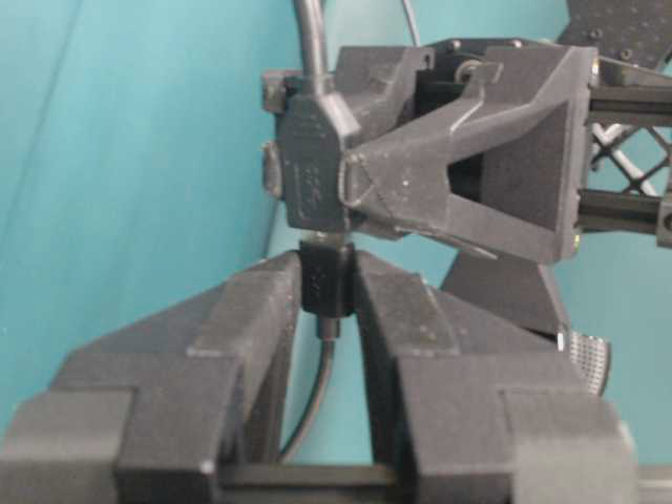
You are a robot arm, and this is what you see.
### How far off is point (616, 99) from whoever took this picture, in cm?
Point (616, 99) sits about 17.6 cm away.

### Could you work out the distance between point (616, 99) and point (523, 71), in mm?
I'd say 34 mm.

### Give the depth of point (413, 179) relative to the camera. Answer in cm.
That's 13.3 cm.

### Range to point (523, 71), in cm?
Estimated at 15.9 cm.

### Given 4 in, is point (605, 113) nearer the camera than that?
No.

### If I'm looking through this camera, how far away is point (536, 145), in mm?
Looks like 172 mm.

